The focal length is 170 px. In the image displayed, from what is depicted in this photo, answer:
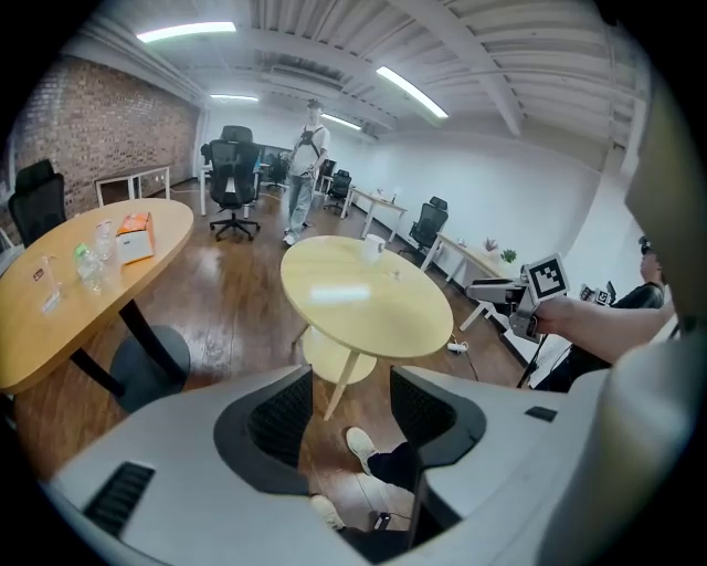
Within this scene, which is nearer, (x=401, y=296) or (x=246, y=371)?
(x=401, y=296)

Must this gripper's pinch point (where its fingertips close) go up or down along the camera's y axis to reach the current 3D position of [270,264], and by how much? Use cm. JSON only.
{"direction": "up", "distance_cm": 20.9}

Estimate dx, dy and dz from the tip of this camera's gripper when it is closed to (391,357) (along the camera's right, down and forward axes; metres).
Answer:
(0.068, 0.101, 0.202)

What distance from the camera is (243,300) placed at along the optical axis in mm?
1126

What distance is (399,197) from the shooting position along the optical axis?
3754mm

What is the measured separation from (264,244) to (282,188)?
4.16m

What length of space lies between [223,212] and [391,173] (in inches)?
155.30

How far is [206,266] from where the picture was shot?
1234mm

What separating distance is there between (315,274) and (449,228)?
3034mm

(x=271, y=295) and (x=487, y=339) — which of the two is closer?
(x=271, y=295)

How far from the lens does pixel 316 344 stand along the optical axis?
0.76 meters

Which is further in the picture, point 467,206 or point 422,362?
point 467,206

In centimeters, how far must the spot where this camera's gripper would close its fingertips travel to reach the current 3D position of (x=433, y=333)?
36.9

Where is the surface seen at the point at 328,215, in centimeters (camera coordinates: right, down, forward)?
(-58.3, -152.9, 373.8)

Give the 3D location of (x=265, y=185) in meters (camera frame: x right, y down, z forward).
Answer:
(-2.825, -3.063, 4.592)

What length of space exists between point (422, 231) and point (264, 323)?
2.83m

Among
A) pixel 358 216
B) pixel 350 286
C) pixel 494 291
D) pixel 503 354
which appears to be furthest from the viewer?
pixel 358 216

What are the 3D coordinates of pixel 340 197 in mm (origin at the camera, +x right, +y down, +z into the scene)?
(-344, -2230, 4211)

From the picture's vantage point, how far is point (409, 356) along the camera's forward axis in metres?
0.32

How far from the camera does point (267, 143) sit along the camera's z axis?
385.5cm

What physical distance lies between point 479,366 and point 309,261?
1802mm

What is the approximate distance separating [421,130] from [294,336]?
181.78 inches

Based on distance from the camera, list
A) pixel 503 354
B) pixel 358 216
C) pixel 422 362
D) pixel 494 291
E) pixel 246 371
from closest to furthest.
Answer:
pixel 494 291 < pixel 246 371 < pixel 422 362 < pixel 503 354 < pixel 358 216

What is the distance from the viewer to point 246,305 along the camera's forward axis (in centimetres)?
110.2

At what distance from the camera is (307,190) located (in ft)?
5.97

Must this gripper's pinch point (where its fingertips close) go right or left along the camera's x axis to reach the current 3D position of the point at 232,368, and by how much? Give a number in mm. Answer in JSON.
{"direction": "left", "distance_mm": 669}

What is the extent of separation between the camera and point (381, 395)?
88.9cm
